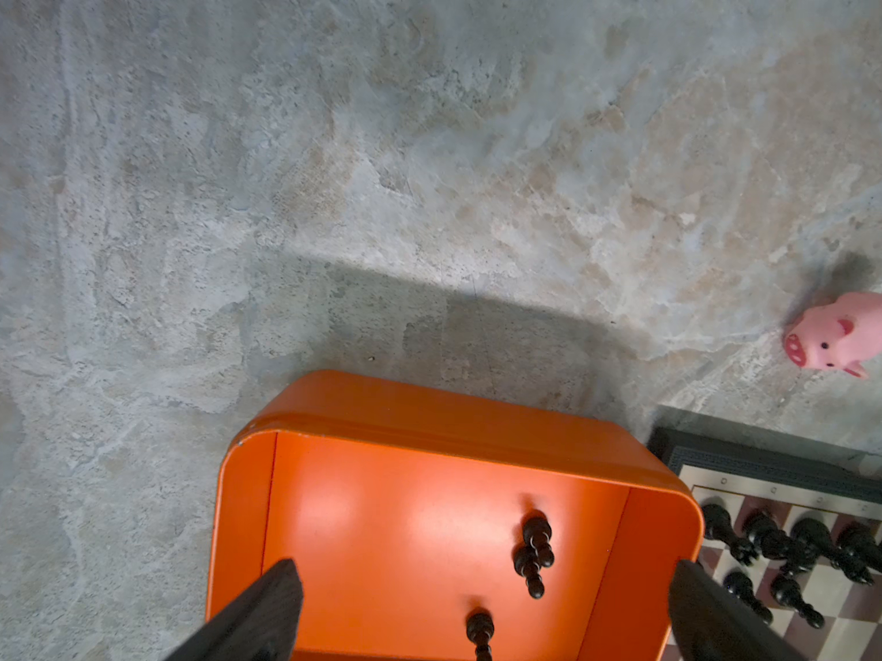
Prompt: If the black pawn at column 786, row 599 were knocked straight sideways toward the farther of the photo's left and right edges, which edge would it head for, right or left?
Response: Left

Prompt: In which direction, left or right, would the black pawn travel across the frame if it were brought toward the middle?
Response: Left

